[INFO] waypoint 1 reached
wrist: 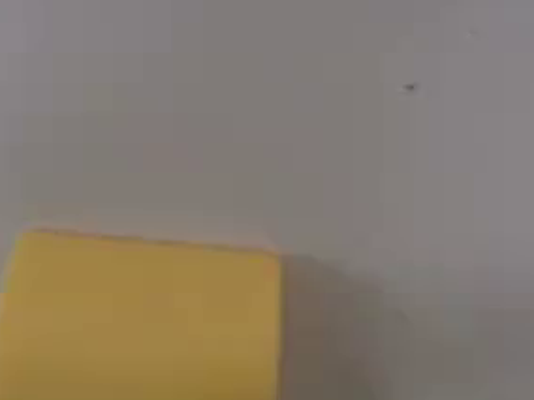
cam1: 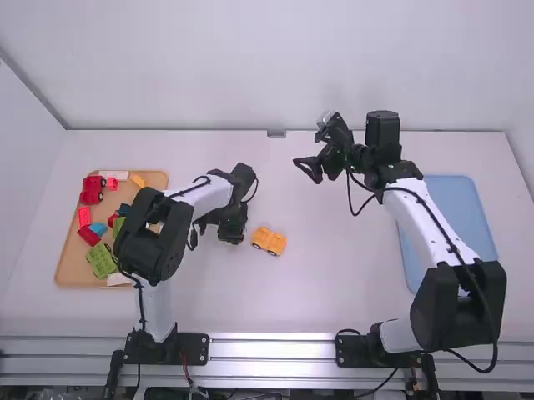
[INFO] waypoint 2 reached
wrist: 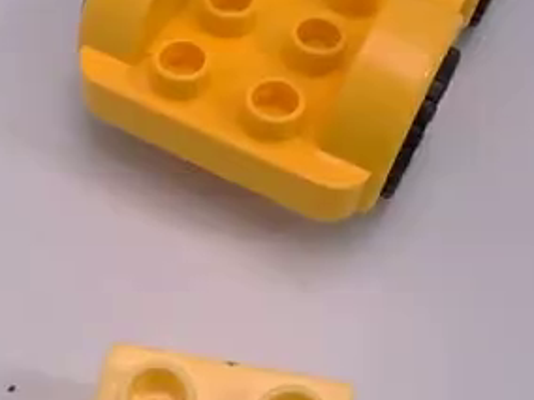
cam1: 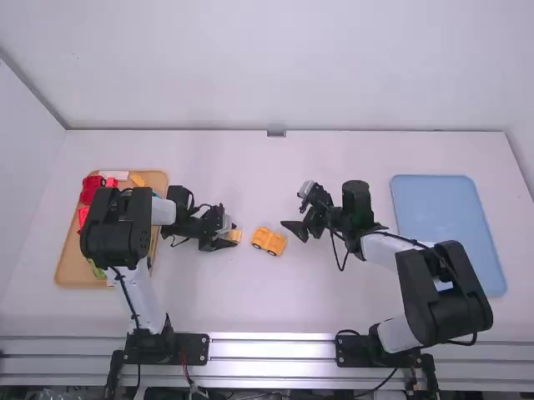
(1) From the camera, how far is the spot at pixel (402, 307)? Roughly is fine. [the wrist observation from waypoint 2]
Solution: The camera sees the spot at pixel (402, 307) at a depth of 12 cm.
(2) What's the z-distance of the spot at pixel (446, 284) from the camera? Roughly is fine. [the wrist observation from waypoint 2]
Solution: Along the camera's viewing axis, the spot at pixel (446, 284) is 13 cm out.
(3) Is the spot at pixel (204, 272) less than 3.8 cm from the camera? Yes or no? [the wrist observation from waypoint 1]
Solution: no
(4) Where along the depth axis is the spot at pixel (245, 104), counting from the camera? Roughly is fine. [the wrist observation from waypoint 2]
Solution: The camera depth at the spot at pixel (245, 104) is 11 cm.
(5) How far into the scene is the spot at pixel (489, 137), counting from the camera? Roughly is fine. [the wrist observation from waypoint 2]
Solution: Looking through the camera, the spot at pixel (489, 137) is about 15 cm away.
